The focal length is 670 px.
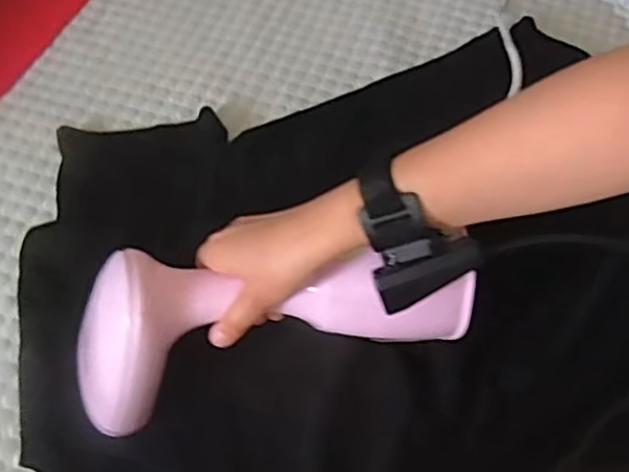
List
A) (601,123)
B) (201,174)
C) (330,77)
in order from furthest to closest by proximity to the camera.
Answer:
(330,77) > (201,174) > (601,123)

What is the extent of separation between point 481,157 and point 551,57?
400 mm

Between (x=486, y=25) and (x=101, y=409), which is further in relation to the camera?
(x=486, y=25)

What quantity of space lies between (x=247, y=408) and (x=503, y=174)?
23.7 cm

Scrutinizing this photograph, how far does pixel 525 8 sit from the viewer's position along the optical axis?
748 millimetres

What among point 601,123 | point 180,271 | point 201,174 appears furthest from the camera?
point 201,174

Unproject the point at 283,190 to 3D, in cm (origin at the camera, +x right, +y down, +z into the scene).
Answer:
(-2.5, -3.8, 60.8)

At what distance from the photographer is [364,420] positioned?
46.2 centimetres

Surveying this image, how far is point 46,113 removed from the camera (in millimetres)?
686

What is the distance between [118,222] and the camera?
58.4cm

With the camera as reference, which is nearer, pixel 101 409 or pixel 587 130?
pixel 587 130

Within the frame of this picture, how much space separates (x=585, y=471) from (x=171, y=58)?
55.2 centimetres

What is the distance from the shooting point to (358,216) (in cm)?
38.9

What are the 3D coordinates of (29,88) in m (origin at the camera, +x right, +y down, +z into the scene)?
(-0.278, -0.142, 0.708)

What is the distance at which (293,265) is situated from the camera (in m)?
0.410

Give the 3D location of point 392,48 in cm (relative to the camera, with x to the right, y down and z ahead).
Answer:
(8.4, -19.1, 71.6)

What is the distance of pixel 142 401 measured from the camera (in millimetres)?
458

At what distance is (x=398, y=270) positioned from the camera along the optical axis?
0.413 metres

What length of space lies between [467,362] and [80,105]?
17.83 inches

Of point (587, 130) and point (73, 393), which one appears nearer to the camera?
point (587, 130)

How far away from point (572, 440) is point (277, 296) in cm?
23.0

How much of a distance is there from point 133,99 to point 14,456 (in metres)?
0.359

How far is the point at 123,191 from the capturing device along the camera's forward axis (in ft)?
1.955
